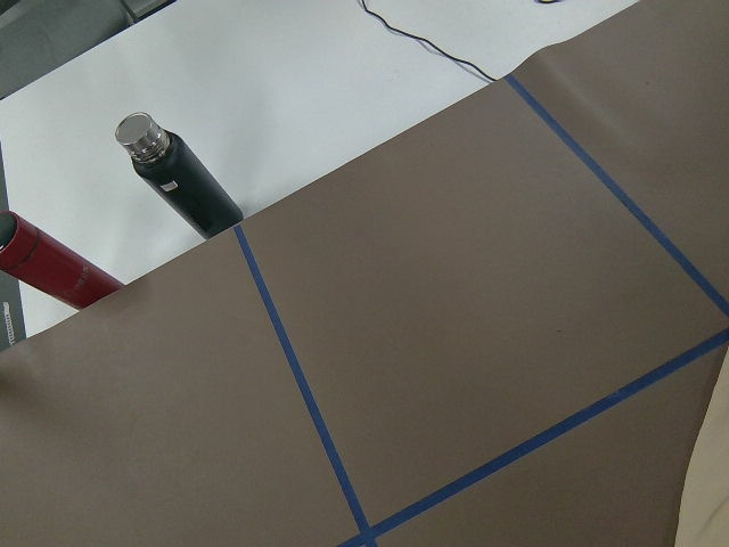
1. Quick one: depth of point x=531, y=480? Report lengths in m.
around 0.482 m
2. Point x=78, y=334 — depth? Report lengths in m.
around 0.669 m
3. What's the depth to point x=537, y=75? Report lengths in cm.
around 67.2 cm
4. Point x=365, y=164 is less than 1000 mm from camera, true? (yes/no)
yes
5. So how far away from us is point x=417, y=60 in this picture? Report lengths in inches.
around 34.4 in
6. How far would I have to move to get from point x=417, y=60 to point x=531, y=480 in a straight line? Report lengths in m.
around 0.671 m
